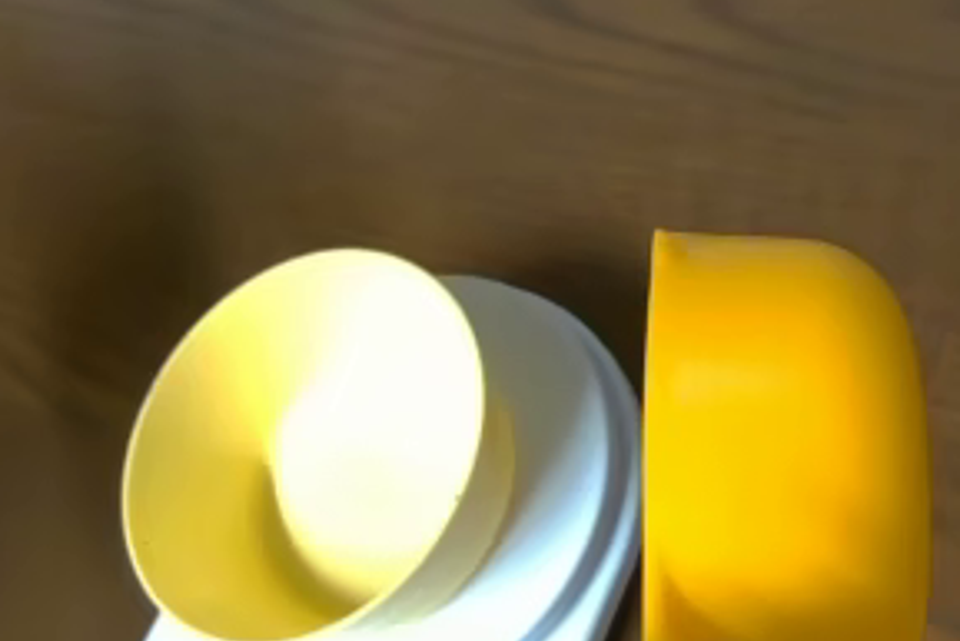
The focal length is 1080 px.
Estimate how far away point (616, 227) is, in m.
0.402
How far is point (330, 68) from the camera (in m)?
0.491
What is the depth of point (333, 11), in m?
0.507
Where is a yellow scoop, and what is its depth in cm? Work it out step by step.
Location: (785, 426)
Edges: (647, 491), (929, 496)
Apparent span = √((929 - 647)² + (496 - 491)²) = 282 px
True span ≈ 3.0 cm
Depth = focal length · true span / apparent span = 1080 · 3.0 / 282 = 11.5 cm
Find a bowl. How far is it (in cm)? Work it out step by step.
Location: (320, 466)
Edges: (273, 268), (345, 627)
Apparent span = √((345 - 273)² + (627 - 268)²) = 366 px
True span ≈ 11.1 cm
Depth = focal length · true span / apparent span = 1080 · 11.1 / 366 = 32.8 cm
